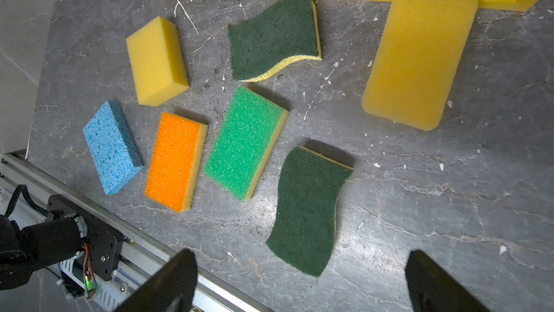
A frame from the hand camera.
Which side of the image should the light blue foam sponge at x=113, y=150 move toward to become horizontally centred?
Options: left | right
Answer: right
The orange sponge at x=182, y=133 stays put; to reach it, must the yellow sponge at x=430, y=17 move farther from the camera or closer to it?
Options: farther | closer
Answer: farther
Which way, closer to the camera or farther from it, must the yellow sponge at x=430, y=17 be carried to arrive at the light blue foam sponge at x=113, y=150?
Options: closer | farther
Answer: farther
